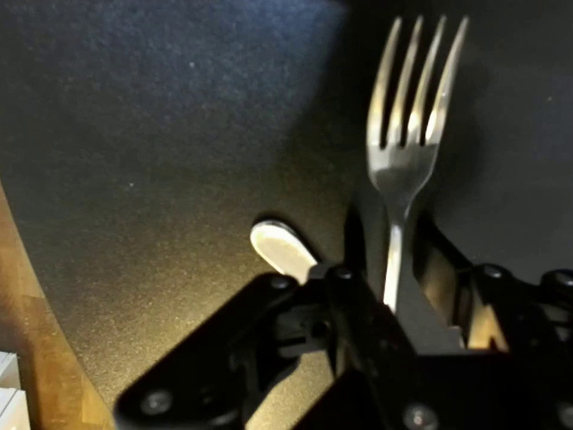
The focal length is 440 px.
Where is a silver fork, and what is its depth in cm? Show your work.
Position in the image: (401, 162)
Endpoints: (366, 149), (433, 165)
Size in pixels = √((433 − 366)² + (165 − 149)²) = 69 px
Physical size ≈ 2.3 cm
Depth = focal length × physical size / size in pixels = 440 × 2.3 / 69 = 14.7 cm
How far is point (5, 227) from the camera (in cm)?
109.9
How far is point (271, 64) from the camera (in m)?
0.134
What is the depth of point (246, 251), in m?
0.173
